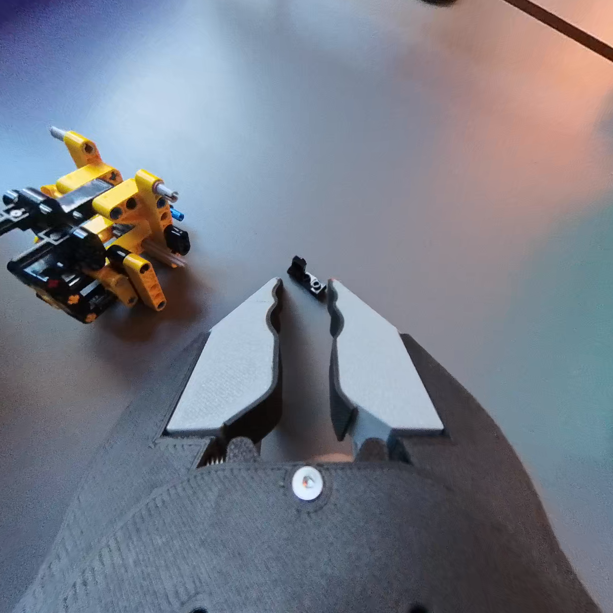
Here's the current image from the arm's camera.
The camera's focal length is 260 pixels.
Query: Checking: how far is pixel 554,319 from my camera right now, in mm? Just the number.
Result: 169
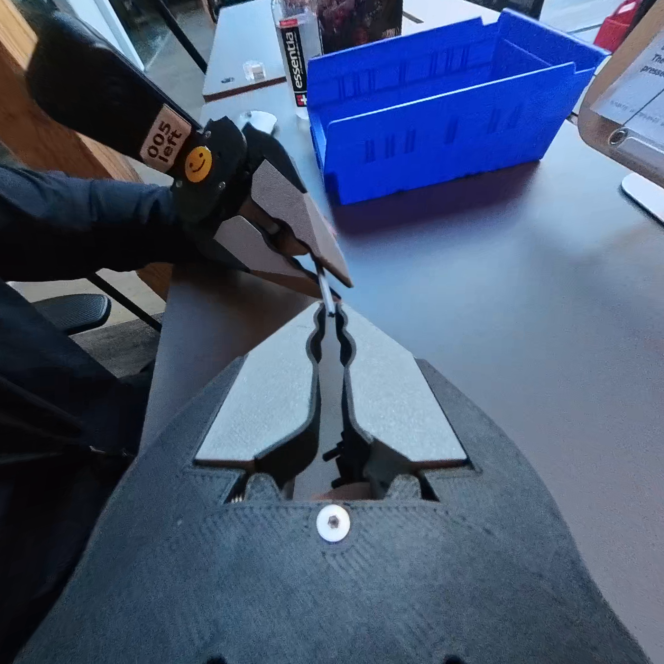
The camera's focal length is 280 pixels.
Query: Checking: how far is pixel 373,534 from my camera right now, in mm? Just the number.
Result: 48
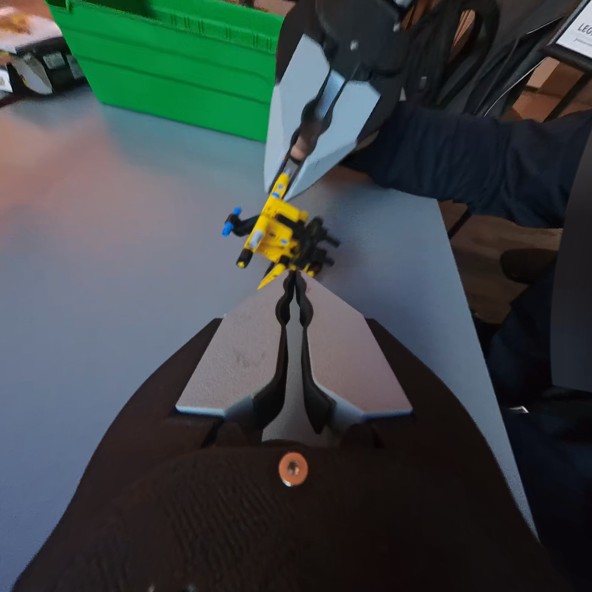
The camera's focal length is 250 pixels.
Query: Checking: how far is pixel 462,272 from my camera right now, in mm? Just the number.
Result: 1433
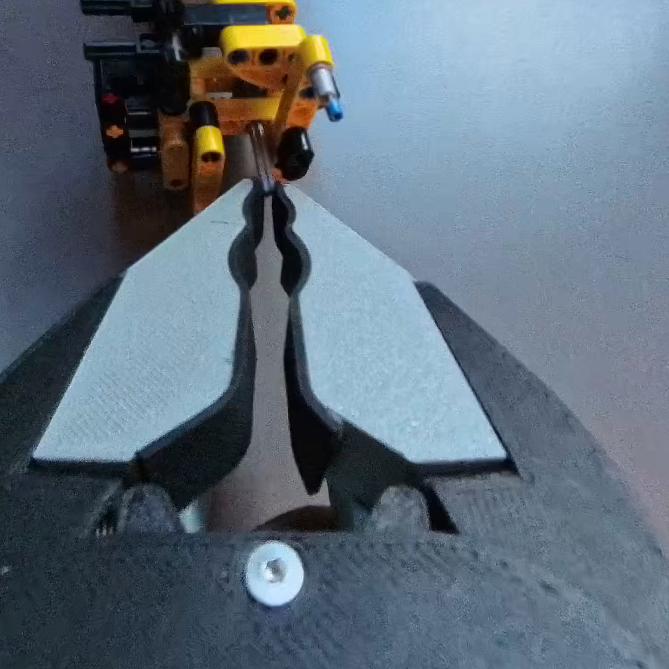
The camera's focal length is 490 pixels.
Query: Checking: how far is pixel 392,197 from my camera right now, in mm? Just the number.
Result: 176
